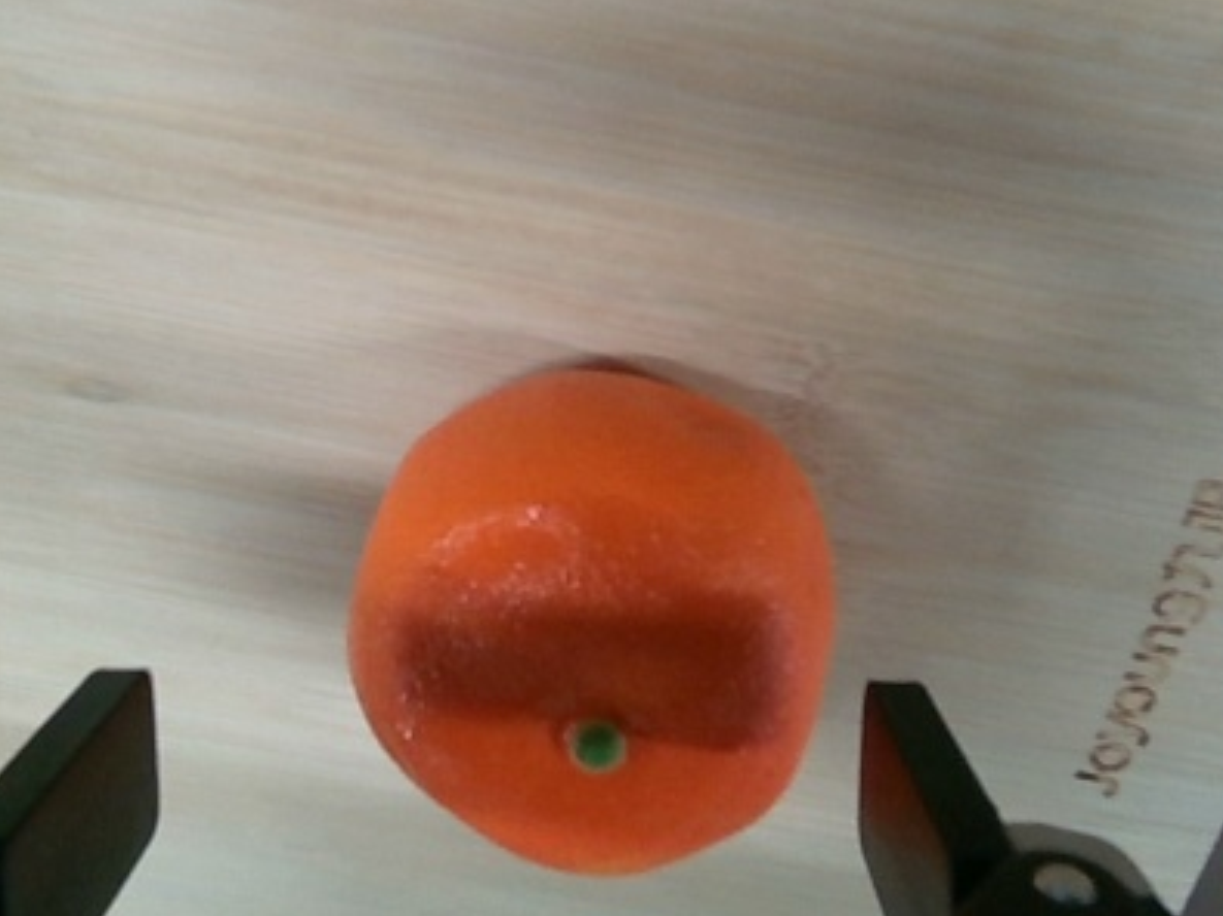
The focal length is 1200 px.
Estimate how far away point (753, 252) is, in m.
0.195
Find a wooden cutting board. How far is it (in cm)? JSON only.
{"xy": [332, 100], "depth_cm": 19.0}
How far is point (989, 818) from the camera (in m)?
0.118
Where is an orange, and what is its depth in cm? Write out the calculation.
Position in the image: (592, 611)
Edges: (518, 852), (673, 385)
Size in the image = sqrt((673 - 518)^2 + (852 - 385)^2) = 492 px
Actual size: about 7.2 cm
Distance from the camera = focal length * actual size / size in the image = 1200 * 7.2 / 492 = 17.6 cm
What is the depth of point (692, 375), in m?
0.203
